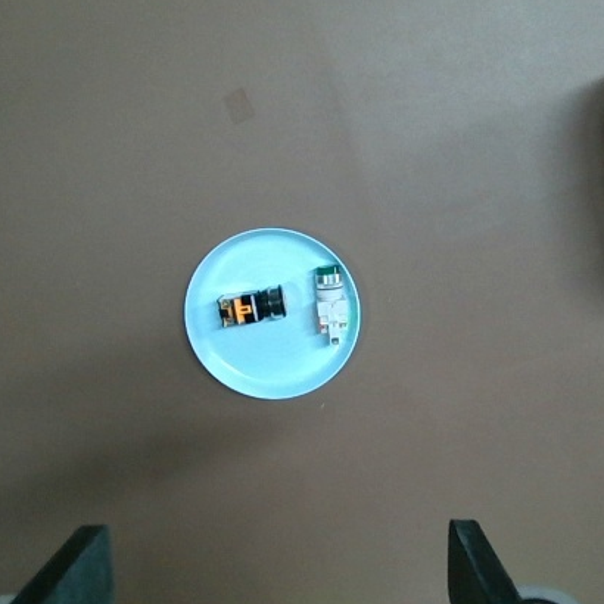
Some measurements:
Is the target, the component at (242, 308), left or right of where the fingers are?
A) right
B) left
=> B
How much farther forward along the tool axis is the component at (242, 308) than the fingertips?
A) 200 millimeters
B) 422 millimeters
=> B
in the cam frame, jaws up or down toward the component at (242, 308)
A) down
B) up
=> B
